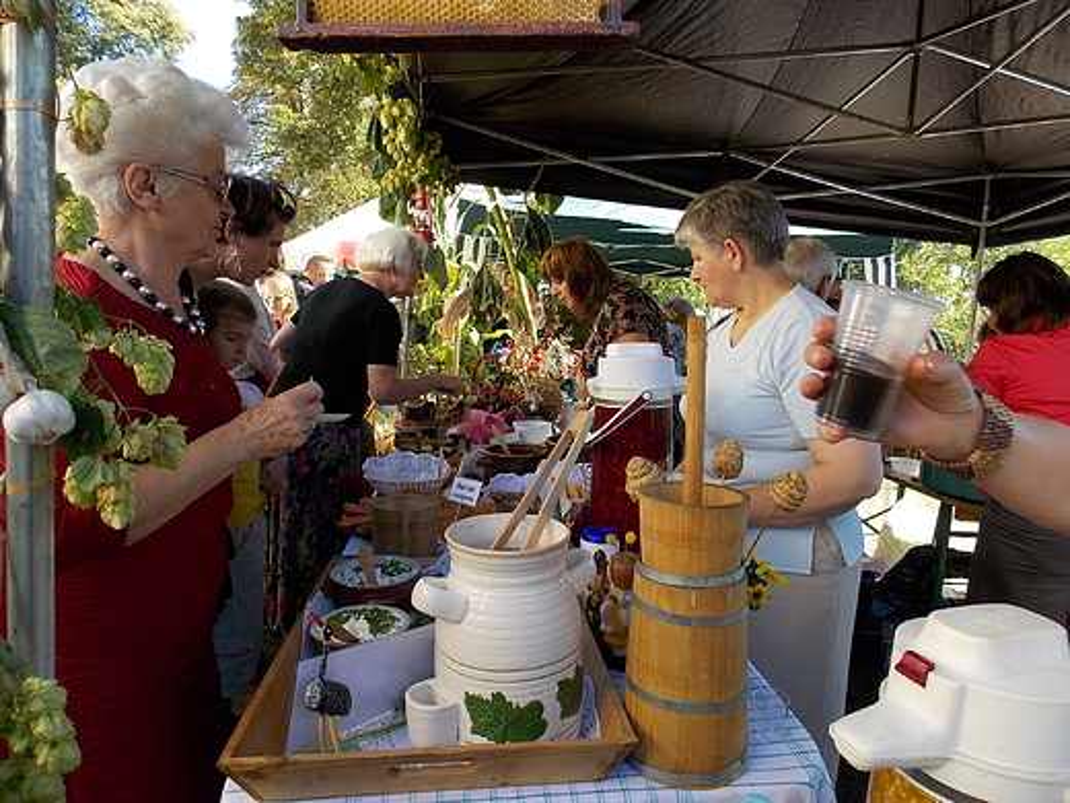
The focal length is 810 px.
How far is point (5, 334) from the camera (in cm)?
57.5
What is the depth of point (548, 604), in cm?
86.9
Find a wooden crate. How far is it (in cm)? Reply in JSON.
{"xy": [412, 764], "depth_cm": 84.6}
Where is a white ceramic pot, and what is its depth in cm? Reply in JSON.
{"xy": [509, 631], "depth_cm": 84.9}
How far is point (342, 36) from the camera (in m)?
1.21
